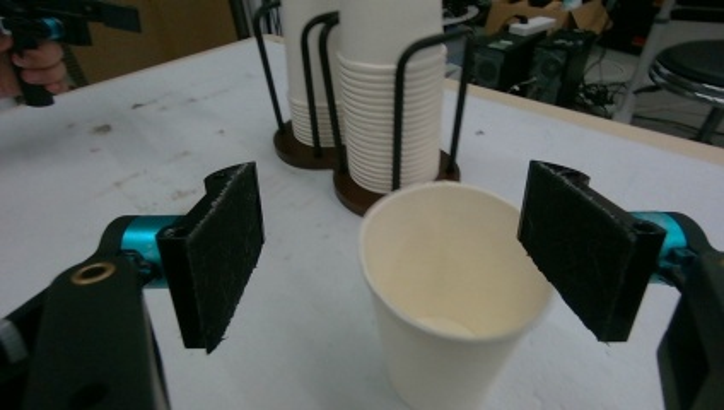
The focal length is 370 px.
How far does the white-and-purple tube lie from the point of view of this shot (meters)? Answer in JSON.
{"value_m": null}
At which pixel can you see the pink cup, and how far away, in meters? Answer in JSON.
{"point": null, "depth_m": null}
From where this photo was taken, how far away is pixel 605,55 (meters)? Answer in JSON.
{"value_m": 2.198}
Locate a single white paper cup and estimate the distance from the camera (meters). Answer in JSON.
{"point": [453, 296], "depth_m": 0.197}
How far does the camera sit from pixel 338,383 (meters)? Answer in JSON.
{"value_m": 0.189}
